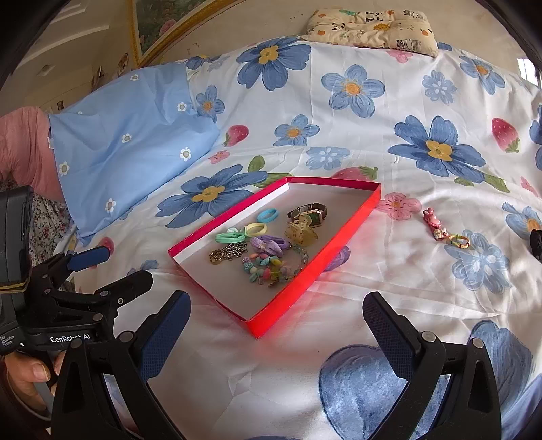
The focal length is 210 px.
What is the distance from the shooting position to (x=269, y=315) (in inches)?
6.44

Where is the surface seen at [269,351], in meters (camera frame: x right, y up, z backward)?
(-0.005, -0.094, -0.145)

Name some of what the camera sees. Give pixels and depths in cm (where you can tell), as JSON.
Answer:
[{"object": "small gold ring", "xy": [460, 242]}, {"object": "shallow red box", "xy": [342, 244], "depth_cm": 23.3}, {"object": "bead bracelet", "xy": [267, 267]}]

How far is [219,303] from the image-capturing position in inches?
6.86

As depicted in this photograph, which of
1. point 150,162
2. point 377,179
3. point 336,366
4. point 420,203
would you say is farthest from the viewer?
point 150,162

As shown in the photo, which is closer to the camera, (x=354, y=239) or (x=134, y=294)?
(x=134, y=294)

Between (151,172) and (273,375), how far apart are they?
68.1 centimetres

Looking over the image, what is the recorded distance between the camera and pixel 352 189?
13.41 inches

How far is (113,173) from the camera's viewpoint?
525 mm

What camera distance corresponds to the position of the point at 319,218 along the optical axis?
0.289 metres

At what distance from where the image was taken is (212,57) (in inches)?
27.68

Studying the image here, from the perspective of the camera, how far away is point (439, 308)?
0.135 metres

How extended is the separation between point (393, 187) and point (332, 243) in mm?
211

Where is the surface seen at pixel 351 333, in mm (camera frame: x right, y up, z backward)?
(62, -81, -146)

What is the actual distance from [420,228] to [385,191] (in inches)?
4.52

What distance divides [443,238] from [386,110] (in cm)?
43.3

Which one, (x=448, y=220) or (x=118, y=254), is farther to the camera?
(x=118, y=254)

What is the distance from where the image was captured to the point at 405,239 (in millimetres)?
228
